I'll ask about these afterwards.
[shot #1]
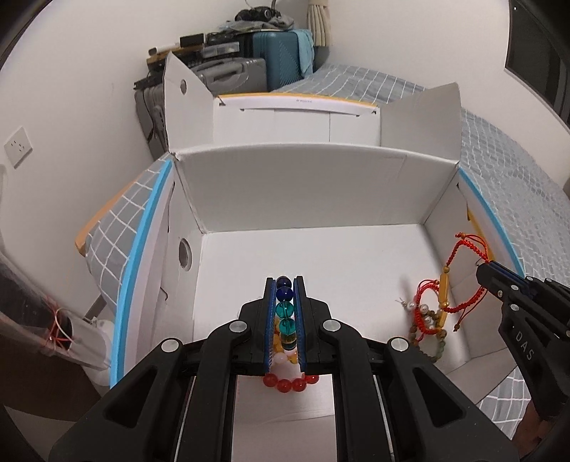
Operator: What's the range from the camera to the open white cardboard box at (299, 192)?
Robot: 23.1 cm.
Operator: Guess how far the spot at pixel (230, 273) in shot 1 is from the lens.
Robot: 23.9 cm.
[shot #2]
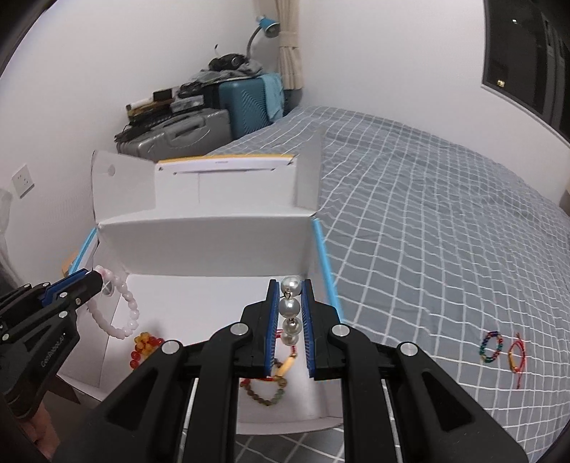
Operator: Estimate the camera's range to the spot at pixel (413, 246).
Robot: 40.2 cm.
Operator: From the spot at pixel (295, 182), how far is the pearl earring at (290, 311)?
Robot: 40.7 cm.
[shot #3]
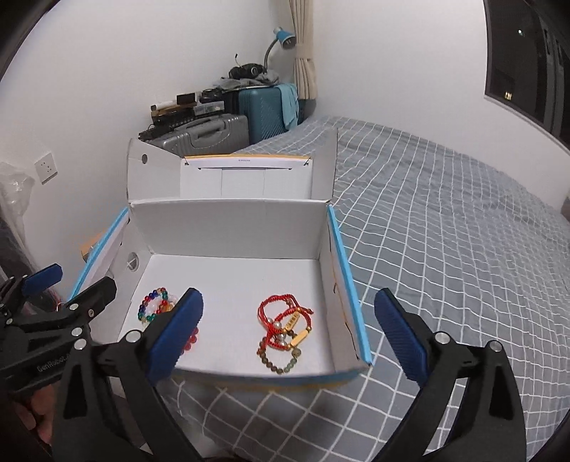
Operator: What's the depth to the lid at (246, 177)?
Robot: 52.6 cm.
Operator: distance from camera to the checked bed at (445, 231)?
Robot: 47.8 cm.
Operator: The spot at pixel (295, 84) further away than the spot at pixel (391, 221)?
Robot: Yes.
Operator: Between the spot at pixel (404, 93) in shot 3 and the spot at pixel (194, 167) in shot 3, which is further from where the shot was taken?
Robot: The spot at pixel (404, 93) in shot 3.
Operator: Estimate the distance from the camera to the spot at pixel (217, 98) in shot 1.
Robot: 35.1 cm.
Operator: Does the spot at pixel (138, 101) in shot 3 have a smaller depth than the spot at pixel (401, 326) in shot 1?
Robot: No.
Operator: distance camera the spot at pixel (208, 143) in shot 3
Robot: 76.5 cm.
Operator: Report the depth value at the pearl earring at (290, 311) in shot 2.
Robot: 11.6 cm.
